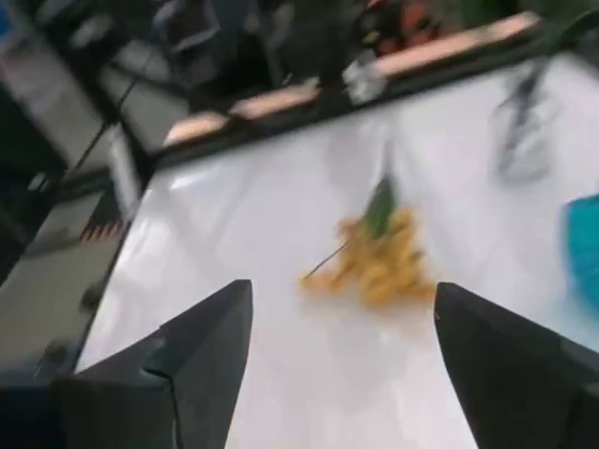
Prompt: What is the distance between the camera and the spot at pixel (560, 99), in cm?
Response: 53.0cm

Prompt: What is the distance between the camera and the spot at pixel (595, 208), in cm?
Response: 28.5cm

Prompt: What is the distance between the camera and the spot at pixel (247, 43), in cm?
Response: 267.9cm

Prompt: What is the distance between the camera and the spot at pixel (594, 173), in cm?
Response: 42.4cm

